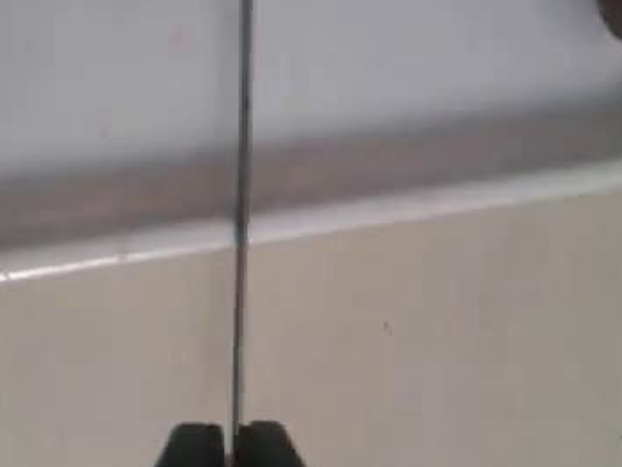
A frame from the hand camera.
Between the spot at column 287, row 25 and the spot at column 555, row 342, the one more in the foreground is the spot at column 287, row 25.
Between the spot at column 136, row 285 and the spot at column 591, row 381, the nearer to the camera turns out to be the spot at column 136, row 285.
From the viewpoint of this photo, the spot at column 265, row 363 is 0.20 m away.
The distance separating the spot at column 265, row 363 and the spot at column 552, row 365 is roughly 0.08 m.
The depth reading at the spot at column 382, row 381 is 0.22 m.
